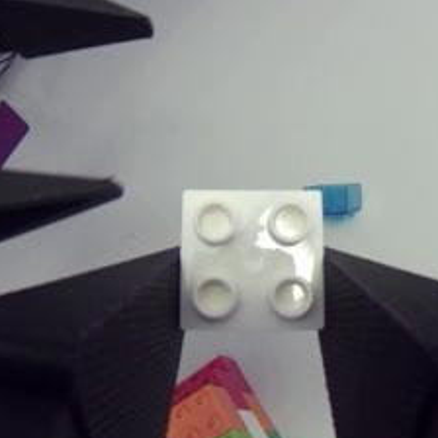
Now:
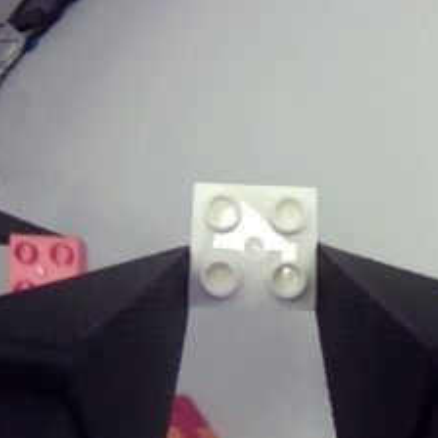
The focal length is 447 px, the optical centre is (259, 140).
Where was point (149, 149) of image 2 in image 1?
[209, 104]
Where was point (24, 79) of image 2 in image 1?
hidden
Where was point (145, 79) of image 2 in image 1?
[208, 37]
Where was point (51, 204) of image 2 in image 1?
[92, 151]
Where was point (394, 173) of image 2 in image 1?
out of view
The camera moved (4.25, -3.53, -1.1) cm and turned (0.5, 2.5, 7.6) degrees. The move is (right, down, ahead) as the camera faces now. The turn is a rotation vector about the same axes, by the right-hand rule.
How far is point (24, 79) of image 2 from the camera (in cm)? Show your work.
Match in image 1: hidden, so can't triangulate
Depth ≈ 85.2 cm
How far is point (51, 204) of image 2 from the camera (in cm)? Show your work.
Match in image 1: (92, 151)
Lens distortion: too large to triangulate
Depth ≈ 53.4 cm
